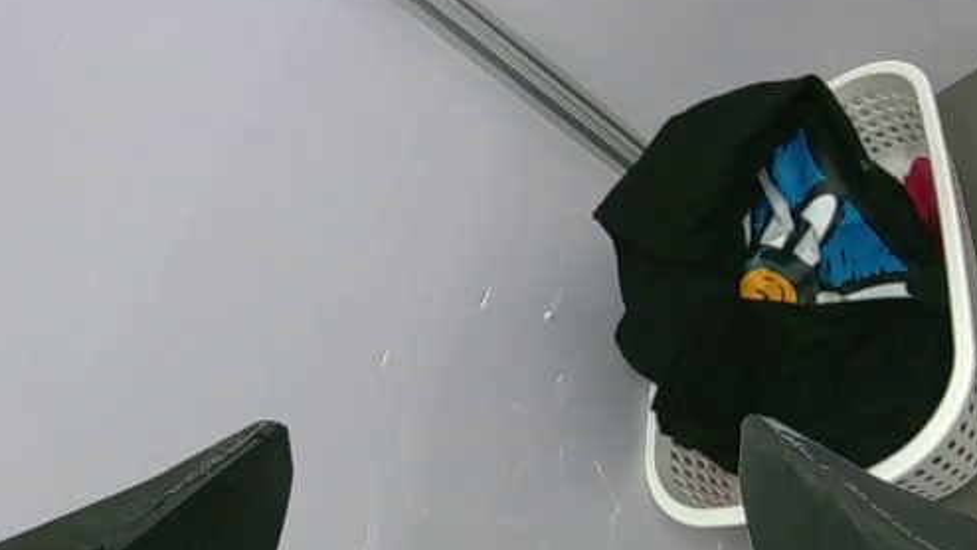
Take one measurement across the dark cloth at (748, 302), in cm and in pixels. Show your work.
Physical size ~ 20.7 cm
Edges: (632, 362), (917, 216)
Size in pixels = sqrt((917 - 632)**2 + (362 - 216)**2) = 320 px
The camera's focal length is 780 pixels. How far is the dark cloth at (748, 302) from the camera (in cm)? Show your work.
Distance from the camera = focal length * physical size / size in pixels = 780 * 20.7 / 320 = 50.5 cm
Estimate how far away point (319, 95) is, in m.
0.513
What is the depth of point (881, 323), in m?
0.464
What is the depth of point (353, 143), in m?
0.514
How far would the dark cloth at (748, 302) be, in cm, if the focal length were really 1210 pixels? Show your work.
Distance from the camera = focal length * physical size / size in pixels = 1210 * 20.7 / 320 = 78.3 cm
